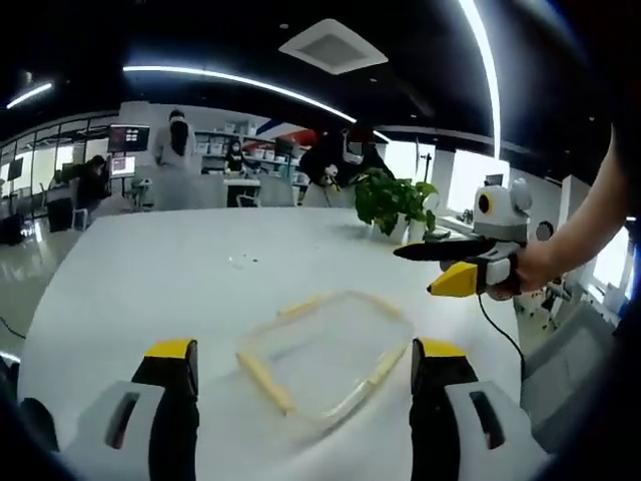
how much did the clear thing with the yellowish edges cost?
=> i can't tell its price from a photo.
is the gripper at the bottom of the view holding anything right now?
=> no, its jaws are open and there's nothing held between them.
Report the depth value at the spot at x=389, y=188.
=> 75.1 cm
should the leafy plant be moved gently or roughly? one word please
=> gently
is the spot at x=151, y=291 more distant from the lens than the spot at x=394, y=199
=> no
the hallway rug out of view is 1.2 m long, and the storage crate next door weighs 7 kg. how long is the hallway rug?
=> the hallway rug is 1.2 m long.
